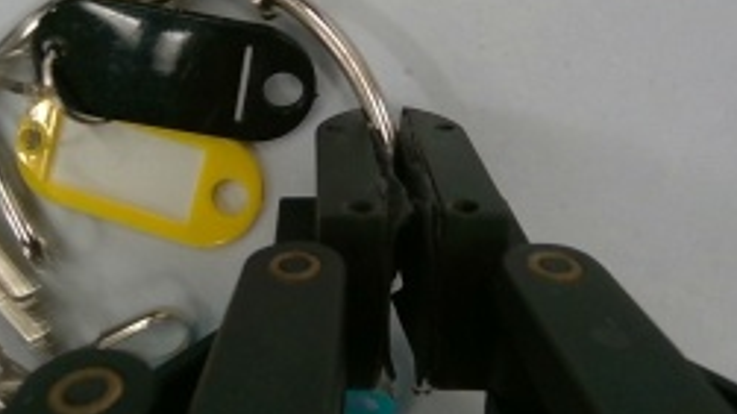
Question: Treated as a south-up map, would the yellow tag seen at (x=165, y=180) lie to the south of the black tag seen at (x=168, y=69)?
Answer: No

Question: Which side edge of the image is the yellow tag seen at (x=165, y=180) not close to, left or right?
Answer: Right

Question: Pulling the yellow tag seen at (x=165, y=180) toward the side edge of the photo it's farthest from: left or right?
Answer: Right

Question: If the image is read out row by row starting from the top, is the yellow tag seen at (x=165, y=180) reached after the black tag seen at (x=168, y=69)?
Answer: Yes

